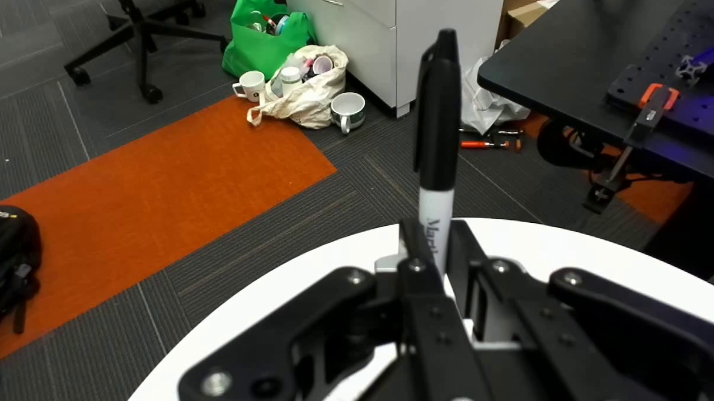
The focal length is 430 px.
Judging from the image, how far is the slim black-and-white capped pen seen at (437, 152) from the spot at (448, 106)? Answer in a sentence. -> The spot at (448, 106) lies at a distance from the slim black-and-white capped pen seen at (437, 152) of about 1.7 cm.
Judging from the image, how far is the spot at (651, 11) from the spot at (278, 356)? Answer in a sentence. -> The spot at (278, 356) lies at a distance from the spot at (651, 11) of about 70.1 cm.
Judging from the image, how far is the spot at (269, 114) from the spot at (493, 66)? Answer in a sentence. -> The spot at (493, 66) lies at a distance from the spot at (269, 114) of about 114.2 cm.
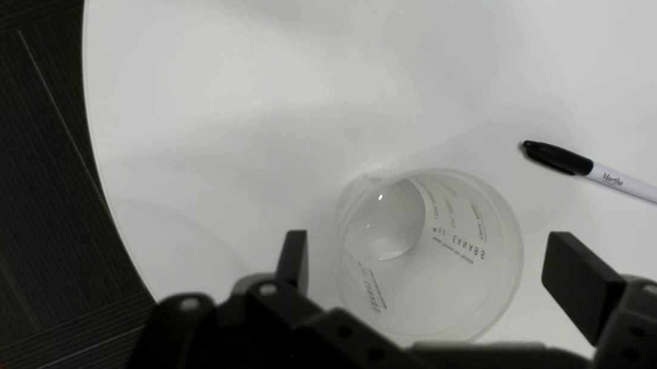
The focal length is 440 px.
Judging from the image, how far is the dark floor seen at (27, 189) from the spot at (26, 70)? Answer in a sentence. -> The spot at (26, 70) lies at a distance from the dark floor seen at (27, 189) of about 24.6 cm.
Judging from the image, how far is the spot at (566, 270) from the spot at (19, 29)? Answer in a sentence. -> The spot at (19, 29) lies at a distance from the spot at (566, 270) of about 108.8 cm.
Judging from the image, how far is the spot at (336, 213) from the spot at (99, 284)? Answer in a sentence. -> The spot at (99, 284) lies at a distance from the spot at (336, 213) of about 87.9 cm.
